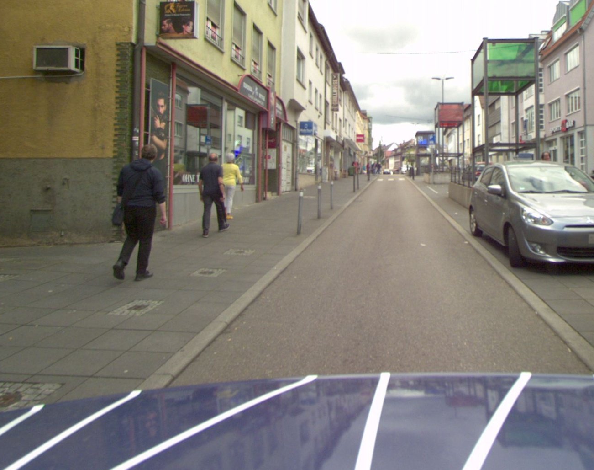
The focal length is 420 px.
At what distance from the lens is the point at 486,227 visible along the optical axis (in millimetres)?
6491

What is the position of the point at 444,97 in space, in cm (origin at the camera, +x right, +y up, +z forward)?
(1182, 1076, 3037)

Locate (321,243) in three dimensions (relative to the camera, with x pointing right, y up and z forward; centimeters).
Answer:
(61, -18, 901)

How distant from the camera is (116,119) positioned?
7816 mm

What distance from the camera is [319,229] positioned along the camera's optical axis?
1057cm

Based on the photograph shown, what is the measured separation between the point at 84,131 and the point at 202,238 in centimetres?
275

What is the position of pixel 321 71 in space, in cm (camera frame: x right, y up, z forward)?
(168, 1053, 2604)

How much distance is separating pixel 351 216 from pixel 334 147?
21632 millimetres

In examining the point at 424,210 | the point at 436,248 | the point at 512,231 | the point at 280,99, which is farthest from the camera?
the point at 280,99

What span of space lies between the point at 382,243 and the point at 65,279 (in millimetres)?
5172

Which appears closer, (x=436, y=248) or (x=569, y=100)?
(x=436, y=248)

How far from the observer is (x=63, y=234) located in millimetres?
8320

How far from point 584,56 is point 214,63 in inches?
948

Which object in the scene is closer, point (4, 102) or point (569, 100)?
point (4, 102)

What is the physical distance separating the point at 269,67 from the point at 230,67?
4.00 m

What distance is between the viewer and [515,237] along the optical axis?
5131 mm

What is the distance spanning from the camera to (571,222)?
4701 mm

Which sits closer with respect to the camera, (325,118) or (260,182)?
(260,182)

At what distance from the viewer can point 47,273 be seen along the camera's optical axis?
273 inches

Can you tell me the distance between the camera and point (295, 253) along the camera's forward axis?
809cm

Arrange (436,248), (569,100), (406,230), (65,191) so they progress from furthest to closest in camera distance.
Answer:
(569,100) → (406,230) → (65,191) → (436,248)

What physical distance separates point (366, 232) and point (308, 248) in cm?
205

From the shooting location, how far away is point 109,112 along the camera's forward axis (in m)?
7.87
